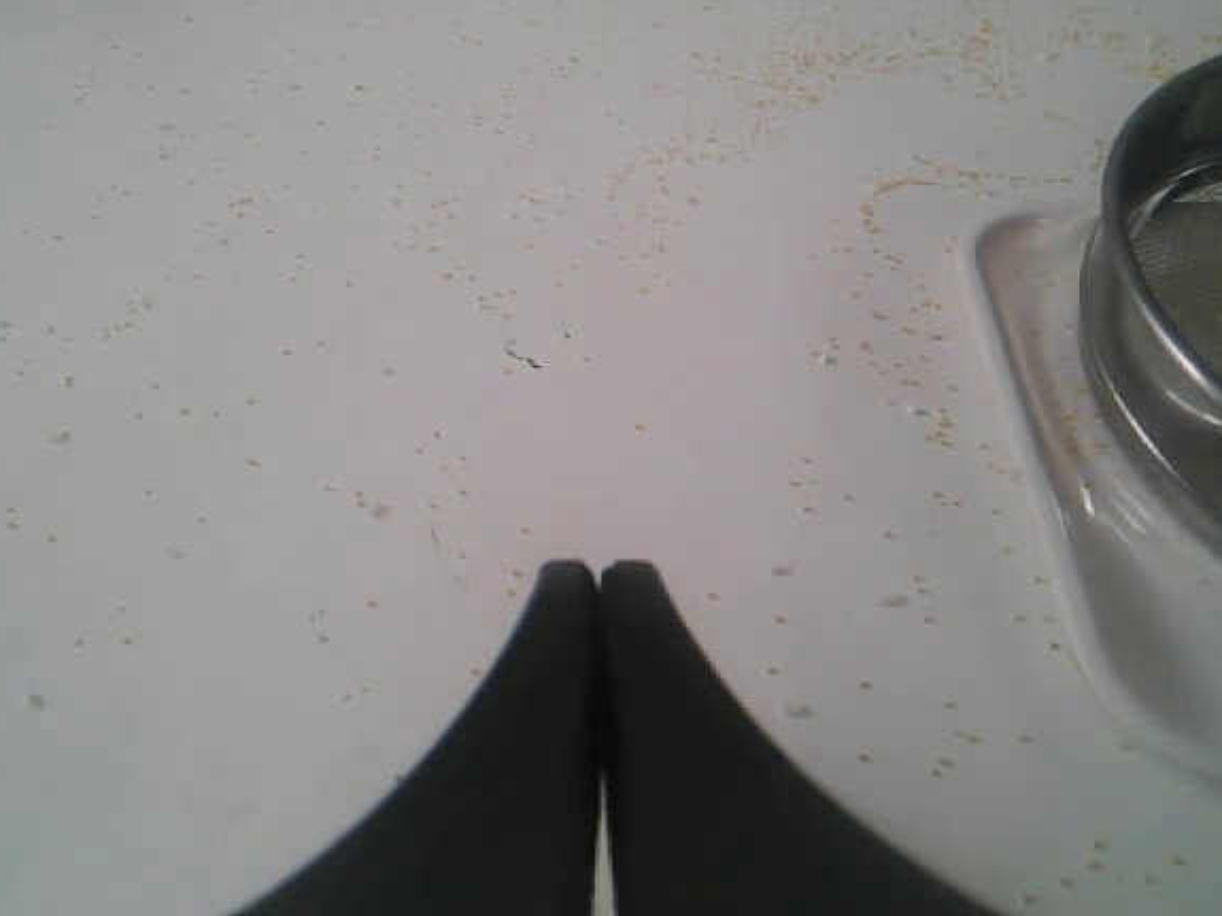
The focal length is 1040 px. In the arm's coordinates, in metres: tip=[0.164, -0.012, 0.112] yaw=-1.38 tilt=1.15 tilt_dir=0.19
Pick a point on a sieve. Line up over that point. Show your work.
Sieve: pixel (1172, 277)
Going straight down, the gripper lands: below the image
Error right in the image ≈ 0.182 m
Error up in the image ≈ 0.189 m
Image right, in the arm's axes = (cos(yaw), sin(yaw)) = (cos(-1.38), sin(-1.38)) = (0.190, -0.982)
Image up, in the arm's axes = (-sin(yaw), cos(yaw)) = (0.982, 0.190)
Move = error right × image right + error up × image up = 0.182 × (0.190, -0.982) + 0.189 × (0.982, 0.190) = (0.220, -0.143) m
Target = tip + move = (0.164, -0.012) + (0.220, -0.143) = (0.384, -0.155) m
Distance to move = √(0.220² + (-0.143)²) = 0.262 m
Lined up already (within 0.02 m)? 0.262 ≥ 0.02, so no
